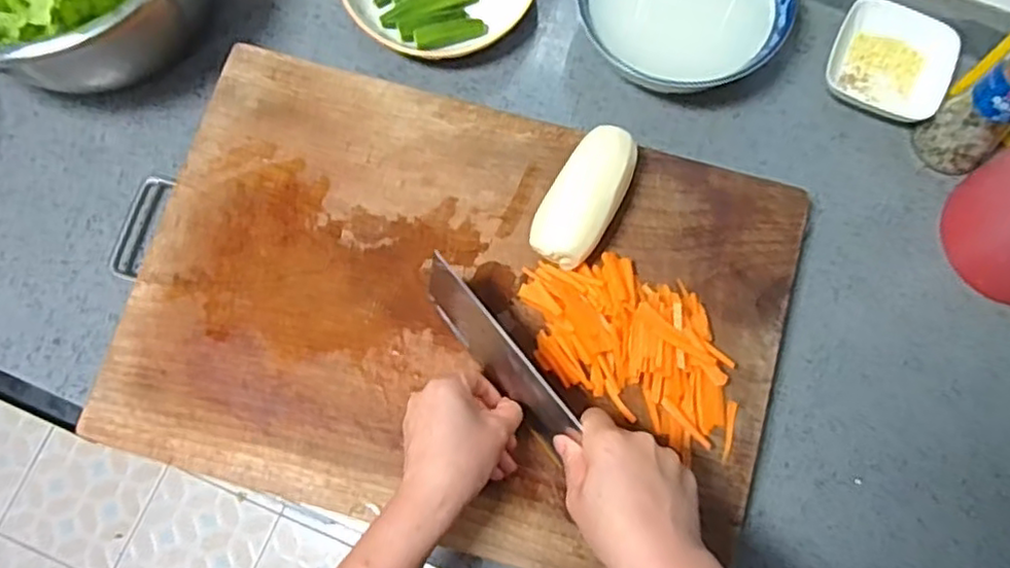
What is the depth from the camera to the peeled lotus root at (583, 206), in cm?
53.0
